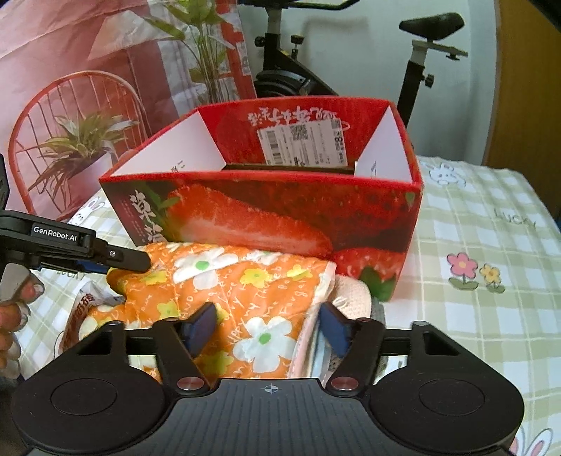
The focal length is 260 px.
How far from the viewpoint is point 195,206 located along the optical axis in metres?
0.217

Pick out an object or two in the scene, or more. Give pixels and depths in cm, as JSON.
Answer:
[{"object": "black exercise bike", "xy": [417, 46], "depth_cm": 58.5}, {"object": "cloth", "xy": [245, 298], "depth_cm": 15.7}, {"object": "pale wall", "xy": [368, 53], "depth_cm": 89.7}]

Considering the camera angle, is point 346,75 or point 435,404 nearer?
point 435,404

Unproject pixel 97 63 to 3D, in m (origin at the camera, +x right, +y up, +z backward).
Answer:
(-0.437, 0.465, -0.437)

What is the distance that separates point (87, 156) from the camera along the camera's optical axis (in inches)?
20.79

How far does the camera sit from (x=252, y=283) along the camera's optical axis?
16.6cm

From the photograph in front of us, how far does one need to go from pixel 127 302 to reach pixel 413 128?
1.338 m

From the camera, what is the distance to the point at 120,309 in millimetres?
176

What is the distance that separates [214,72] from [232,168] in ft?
1.932

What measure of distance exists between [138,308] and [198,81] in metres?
0.833

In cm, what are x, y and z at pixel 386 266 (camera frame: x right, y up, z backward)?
(9.4, -1.6, -19.4)

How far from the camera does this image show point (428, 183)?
35.4 cm

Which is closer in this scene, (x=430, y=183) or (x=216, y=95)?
(x=430, y=183)

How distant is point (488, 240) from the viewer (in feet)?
0.819

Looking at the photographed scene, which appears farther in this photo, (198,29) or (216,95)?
(216,95)

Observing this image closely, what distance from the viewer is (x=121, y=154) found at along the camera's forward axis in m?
0.616

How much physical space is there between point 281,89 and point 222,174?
100.8 cm

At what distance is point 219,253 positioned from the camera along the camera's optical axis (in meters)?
0.221
